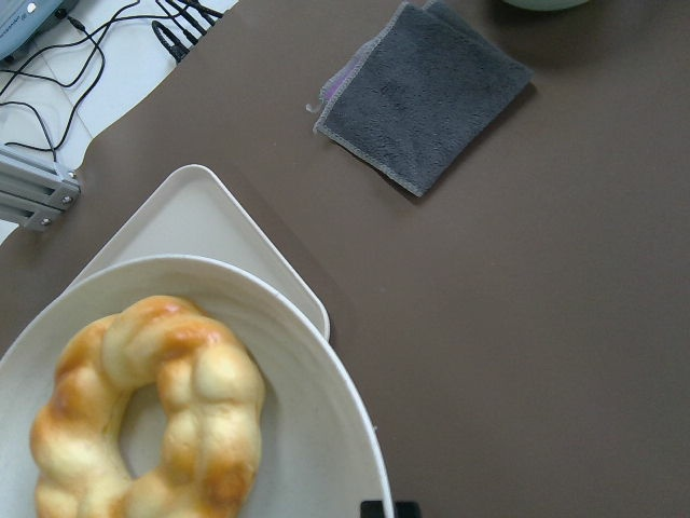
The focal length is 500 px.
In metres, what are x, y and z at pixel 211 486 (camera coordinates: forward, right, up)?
(0.171, -0.046, -0.078)

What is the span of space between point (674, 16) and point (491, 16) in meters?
0.125

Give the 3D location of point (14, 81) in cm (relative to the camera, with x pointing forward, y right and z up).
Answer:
(73.4, -49.1, 26.0)

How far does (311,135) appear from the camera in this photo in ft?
1.399

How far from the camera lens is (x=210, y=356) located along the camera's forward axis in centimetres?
18.4

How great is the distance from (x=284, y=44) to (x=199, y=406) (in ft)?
1.211

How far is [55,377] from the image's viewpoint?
204 mm

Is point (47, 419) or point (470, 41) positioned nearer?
point (47, 419)

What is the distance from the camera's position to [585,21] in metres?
0.362

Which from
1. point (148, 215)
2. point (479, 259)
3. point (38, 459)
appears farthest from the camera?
point (148, 215)

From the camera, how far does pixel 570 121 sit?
353 mm

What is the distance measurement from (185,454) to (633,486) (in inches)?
10.76

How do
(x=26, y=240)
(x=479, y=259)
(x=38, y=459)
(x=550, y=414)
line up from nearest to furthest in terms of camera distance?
(x=38, y=459) < (x=550, y=414) < (x=479, y=259) < (x=26, y=240)

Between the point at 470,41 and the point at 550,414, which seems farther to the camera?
the point at 470,41

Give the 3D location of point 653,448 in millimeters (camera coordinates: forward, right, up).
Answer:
(302, 187, -116)

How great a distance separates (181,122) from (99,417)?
346mm

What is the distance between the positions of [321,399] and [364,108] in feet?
0.906

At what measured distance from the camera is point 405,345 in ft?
1.199

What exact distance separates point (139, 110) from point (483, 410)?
0.422 meters

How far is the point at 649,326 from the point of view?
31.4cm

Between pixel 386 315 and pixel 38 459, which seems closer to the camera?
pixel 38 459

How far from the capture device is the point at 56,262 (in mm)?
501

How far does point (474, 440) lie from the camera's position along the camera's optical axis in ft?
1.109
